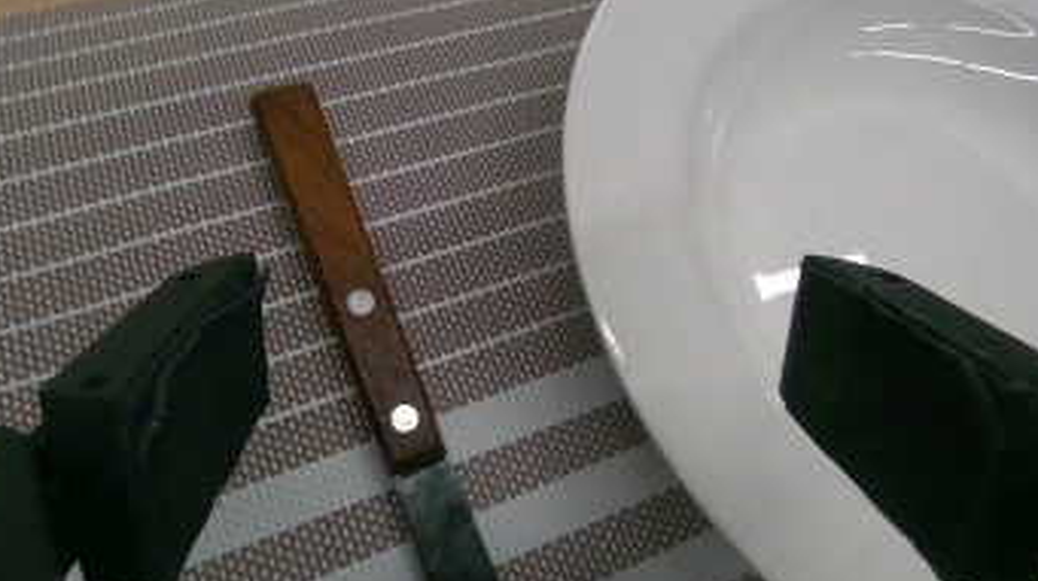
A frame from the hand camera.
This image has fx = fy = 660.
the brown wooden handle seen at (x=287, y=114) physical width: 0.5 inches
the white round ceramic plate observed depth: 7.3 inches
